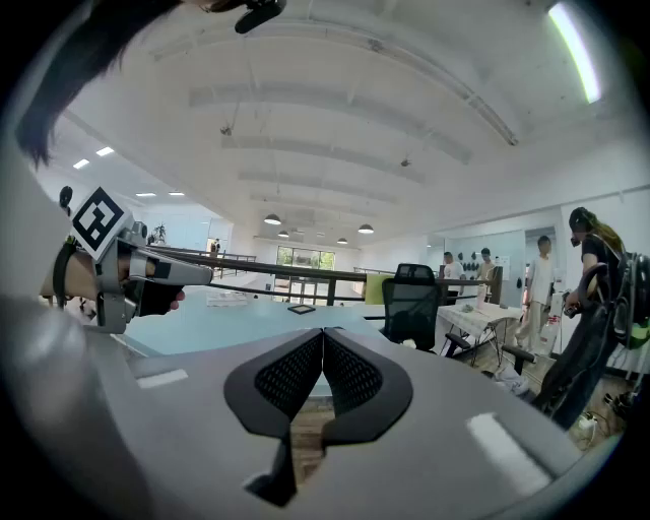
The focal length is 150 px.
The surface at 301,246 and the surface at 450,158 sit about 6.09 m from each other.
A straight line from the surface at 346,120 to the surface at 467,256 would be 5.23 m long.
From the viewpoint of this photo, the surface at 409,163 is 2.20 m away.
